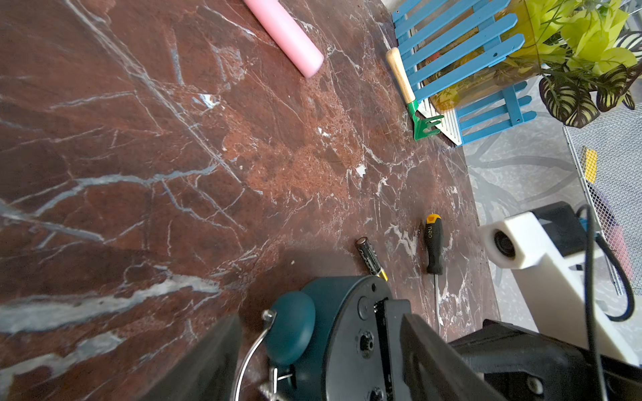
Distance from the fingertips to the screwdriver at 433,230: 303 millimeters.
